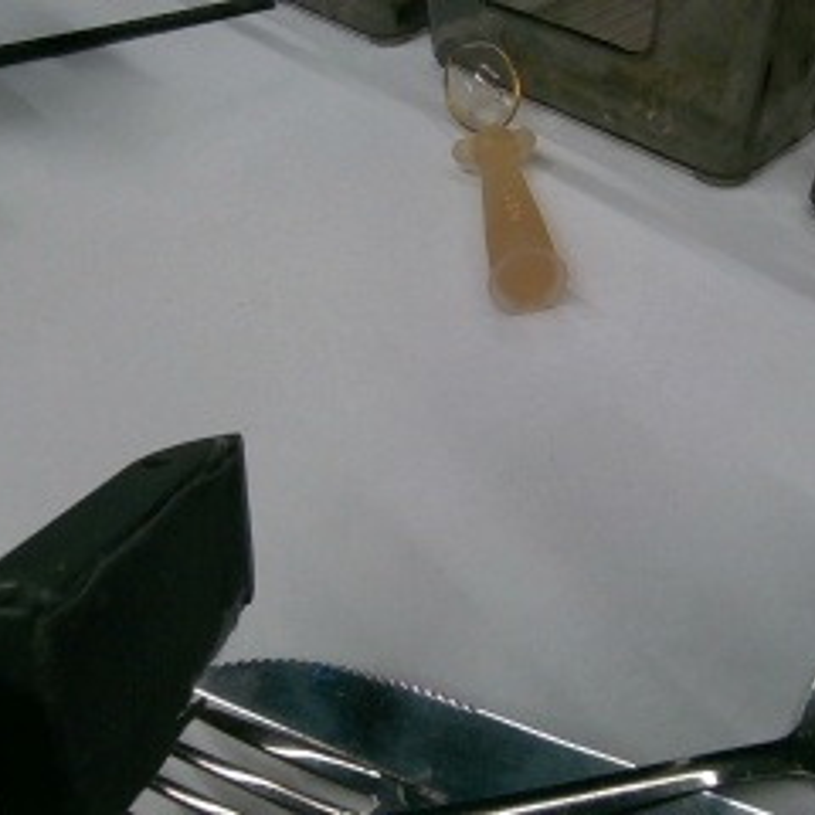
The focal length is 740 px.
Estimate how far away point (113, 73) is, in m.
0.318
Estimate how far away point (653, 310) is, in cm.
19.6
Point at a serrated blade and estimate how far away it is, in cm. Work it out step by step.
Pixel: (402, 728)
Edge pixels: (398, 772), (427, 692)
Size in the image = √((427 - 398)² + (772 - 692)²) = 85 px
Real size ≈ 1.4 cm
Distance = focal length · real size / size in the image = 740 · 1.4 / 85 = 12.2 cm
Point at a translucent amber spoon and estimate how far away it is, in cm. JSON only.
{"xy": [483, 83], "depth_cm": 28.3}
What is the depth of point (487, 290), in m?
0.205
